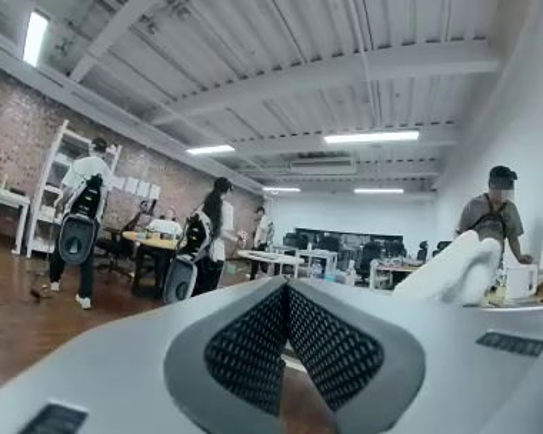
Prompt: Work out how much farther the point at (152, 270) lies from the camera than the point at (387, 74) does. Round it. Write numbers in words.
Response: one hundred ninety-three centimetres

Prompt: depth from camera for the point at (283, 196)
Round it. Write numbers in words.
Response: five hundred fifty-nine centimetres

Prompt: In the actual world, the point at (269, 97) is how far from the point at (152, 270)? Round it. Write numbers in words.
Response: three hundred twenty-nine centimetres

Prompt: Tell me how far into the scene the point at (269, 97) sits, measured from the camera. Round it. Write numbers in words.
Response: two hundred thirty centimetres

Prompt: The point at (280, 231) or the point at (125, 106), farther from camera?
Response: the point at (280, 231)

